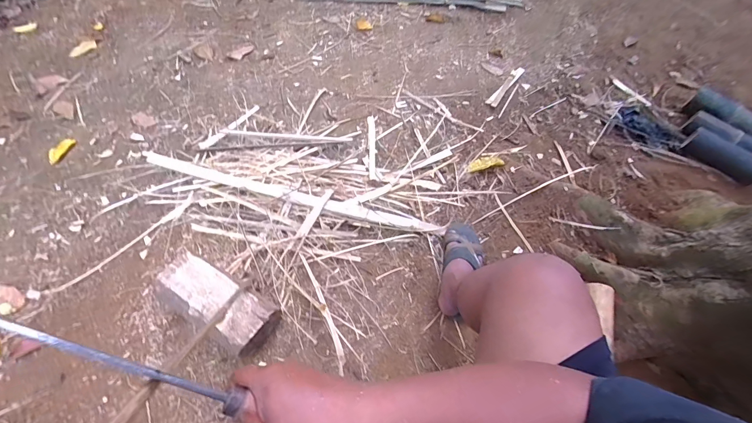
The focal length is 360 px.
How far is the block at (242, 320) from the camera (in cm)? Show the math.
Edges: (164, 267), (267, 339)
Physical span ≈ 29.2 cm
Span in the image = √((267 − 164)² + (339 − 267)²) = 126 px
Distance = focal length × physical span ÷ span in the image = 360 × 29.2 ÷ 126 = 83.4 cm
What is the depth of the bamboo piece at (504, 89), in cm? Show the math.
Edges: (523, 68), (489, 105)
Physical span ≈ 20.4 cm
Span in the image = √((523 − 489)² + (105 − 68)²) = 50 px
Distance = focal length × physical span ÷ span in the image = 360 × 20.4 ÷ 50 = 146.9 cm
